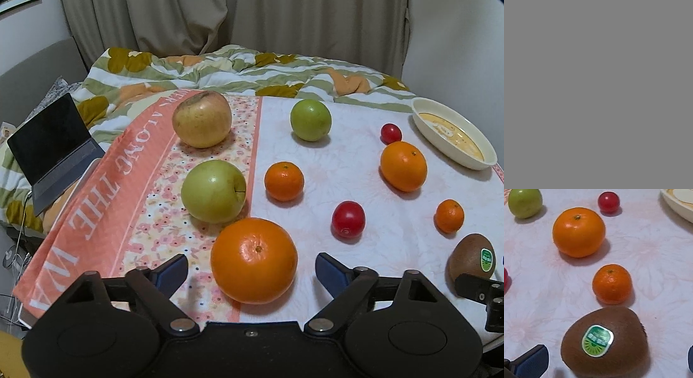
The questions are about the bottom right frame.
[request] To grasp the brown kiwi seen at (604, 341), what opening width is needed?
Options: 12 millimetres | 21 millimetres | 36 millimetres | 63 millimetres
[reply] 63 millimetres
